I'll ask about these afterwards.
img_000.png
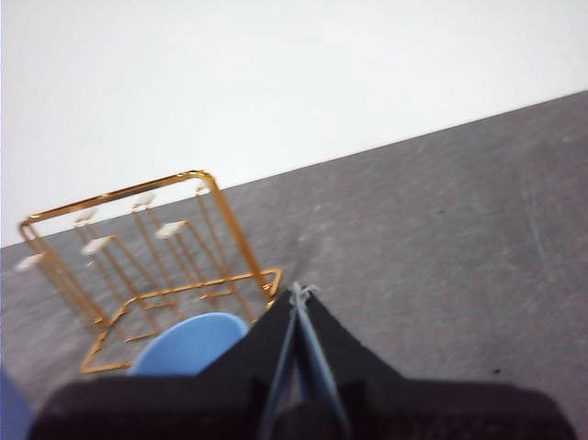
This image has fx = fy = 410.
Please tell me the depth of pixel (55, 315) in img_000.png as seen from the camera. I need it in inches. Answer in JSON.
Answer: {"estimate_in": 23.6}
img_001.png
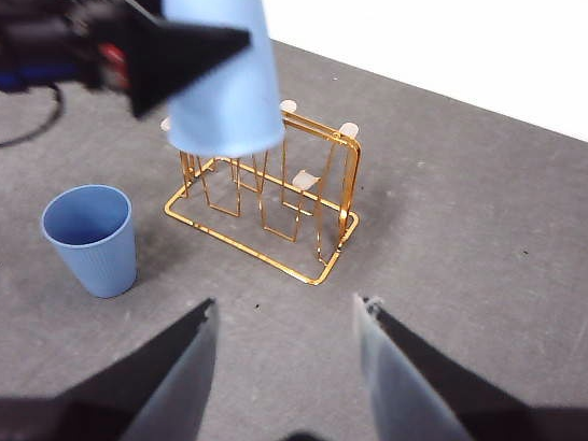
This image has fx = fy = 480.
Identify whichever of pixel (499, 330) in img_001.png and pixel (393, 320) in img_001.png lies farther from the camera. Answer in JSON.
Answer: {"estimate": "pixel (499, 330) in img_001.png"}
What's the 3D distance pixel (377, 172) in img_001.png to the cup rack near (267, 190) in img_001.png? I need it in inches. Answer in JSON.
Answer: {"estimate_in": 6.3}
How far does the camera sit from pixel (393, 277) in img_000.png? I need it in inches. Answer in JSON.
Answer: {"estimate_in": 17.1}
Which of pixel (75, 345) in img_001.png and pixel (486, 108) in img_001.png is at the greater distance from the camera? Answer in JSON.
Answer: {"estimate": "pixel (486, 108) in img_001.png"}
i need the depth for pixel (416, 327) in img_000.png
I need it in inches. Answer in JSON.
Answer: {"estimate_in": 14.4}
